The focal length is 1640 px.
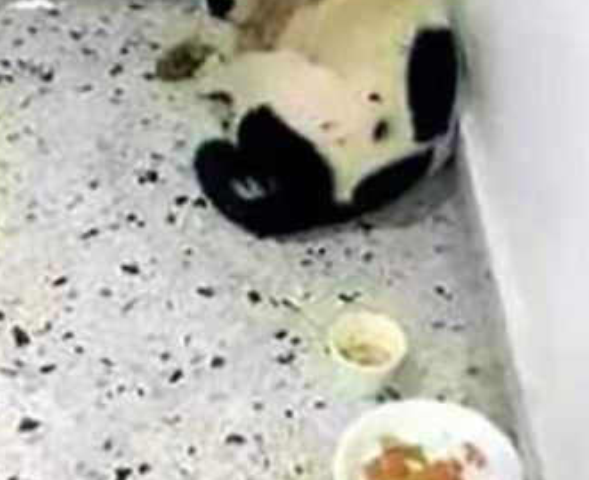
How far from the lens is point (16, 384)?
1710 mm

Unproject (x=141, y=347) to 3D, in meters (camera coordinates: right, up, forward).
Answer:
(-0.16, -0.11, 1.76)

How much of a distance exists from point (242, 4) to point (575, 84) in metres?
0.57

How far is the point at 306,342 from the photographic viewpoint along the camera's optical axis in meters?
1.77

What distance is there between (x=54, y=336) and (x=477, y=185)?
508mm

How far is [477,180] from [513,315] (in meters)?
0.21

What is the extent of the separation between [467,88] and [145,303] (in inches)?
18.4

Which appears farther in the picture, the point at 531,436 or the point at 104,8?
the point at 104,8

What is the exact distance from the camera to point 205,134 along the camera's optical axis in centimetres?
201

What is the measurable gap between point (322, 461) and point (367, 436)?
0.05m

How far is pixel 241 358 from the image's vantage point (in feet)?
5.74

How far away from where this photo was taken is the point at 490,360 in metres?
1.77

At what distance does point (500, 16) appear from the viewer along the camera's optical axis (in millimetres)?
1769

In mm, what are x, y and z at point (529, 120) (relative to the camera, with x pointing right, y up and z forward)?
(238, 122, 1655)

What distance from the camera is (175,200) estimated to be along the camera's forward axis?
6.31 feet

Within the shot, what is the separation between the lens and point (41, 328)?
5.80 ft

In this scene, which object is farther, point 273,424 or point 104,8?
point 104,8

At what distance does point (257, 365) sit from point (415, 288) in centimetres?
22

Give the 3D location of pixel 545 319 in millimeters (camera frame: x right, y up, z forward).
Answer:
(248, -78, 1626)

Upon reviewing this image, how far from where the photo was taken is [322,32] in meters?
1.91

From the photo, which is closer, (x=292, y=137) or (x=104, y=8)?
(x=292, y=137)
